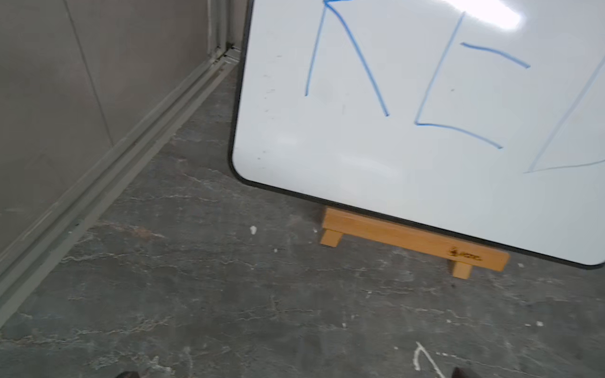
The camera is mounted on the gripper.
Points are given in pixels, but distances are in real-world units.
The distance of the point at [547, 73] from the point at [3, 62] is about 0.46 m.
The distance of the point at [257, 44] from the point at [204, 69] is about 0.33 m.
The distance of the point at [558, 44] from the point at [167, 218] is about 0.38 m.
From where the picture was taken, the point at [257, 44] is about 0.27 m away.
Seen from the camera, the point at [558, 44] lies at a depth of 0.27 m.
